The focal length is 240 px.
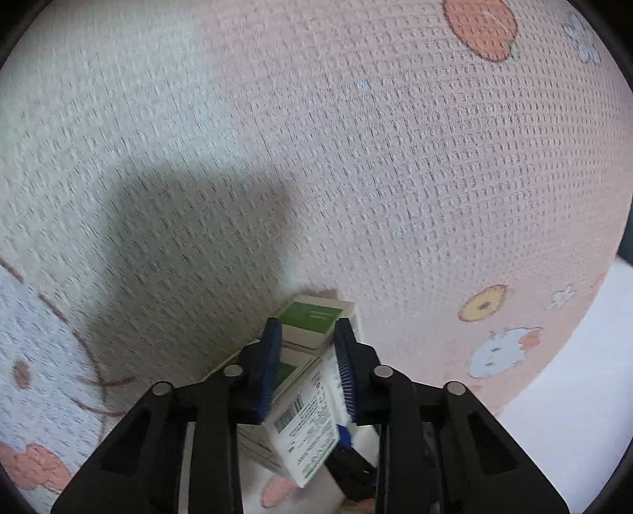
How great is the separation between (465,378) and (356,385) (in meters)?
0.373

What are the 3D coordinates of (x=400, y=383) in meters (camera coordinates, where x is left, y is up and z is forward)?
(-0.030, -0.041, 0.073)

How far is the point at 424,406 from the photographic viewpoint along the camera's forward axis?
2.58 inches

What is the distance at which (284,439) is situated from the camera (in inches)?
3.76

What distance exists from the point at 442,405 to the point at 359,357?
4.1 centimetres

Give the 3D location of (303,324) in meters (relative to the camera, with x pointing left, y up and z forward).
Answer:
(0.006, -0.034, 0.137)

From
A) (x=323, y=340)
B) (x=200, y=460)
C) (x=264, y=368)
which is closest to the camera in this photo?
(x=200, y=460)

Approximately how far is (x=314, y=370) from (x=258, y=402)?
4.7 centimetres

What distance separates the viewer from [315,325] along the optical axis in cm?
13.5

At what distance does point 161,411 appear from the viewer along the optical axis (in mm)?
58

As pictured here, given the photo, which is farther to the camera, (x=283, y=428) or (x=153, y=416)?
(x=283, y=428)

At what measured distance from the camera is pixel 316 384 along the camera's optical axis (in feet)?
0.383

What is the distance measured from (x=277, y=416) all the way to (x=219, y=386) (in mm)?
35

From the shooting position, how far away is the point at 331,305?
0.148 meters

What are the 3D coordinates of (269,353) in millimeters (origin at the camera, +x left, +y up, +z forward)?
(19, -37, 98)

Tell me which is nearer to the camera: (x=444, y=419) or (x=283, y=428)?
(x=444, y=419)

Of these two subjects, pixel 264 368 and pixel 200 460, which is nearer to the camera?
pixel 200 460

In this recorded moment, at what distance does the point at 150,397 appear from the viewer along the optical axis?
62 millimetres

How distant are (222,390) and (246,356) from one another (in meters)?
0.024

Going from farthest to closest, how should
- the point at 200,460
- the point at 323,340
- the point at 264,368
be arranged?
the point at 323,340 → the point at 264,368 → the point at 200,460

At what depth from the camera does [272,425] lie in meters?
0.090

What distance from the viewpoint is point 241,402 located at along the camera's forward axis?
7.1cm
